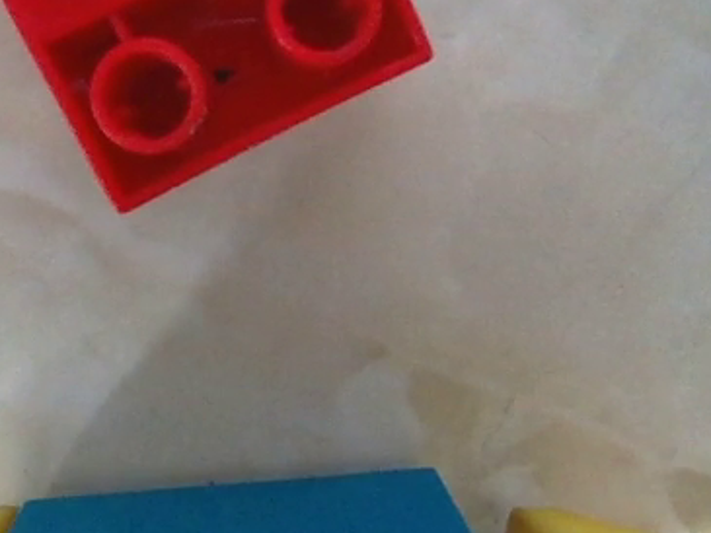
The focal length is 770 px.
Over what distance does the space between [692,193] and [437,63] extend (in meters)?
0.034

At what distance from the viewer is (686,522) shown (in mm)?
102

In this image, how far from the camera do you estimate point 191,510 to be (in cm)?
8.5

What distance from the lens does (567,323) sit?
9.5cm

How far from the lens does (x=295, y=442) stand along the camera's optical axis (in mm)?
93

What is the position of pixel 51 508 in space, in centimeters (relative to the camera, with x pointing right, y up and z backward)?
(-3.5, -2.8, -8.5)

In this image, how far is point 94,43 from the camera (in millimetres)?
64

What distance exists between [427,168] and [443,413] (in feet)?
0.097

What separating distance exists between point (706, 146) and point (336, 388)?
0.051m

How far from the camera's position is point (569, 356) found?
0.314 ft

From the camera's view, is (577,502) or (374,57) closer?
(374,57)

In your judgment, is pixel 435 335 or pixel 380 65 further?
pixel 435 335

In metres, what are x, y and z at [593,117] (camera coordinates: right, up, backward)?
(0.027, 0.017, -0.091)

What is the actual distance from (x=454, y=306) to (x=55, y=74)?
5.2 centimetres

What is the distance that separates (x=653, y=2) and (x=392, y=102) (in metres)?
0.031

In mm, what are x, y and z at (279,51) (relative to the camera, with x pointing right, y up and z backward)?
(-6, 18, -63)

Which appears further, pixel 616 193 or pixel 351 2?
pixel 616 193

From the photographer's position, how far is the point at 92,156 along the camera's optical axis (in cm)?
6.4

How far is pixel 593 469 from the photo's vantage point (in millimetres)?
99

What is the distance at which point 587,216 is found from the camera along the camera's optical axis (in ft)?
0.305

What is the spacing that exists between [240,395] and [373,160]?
0.032 m
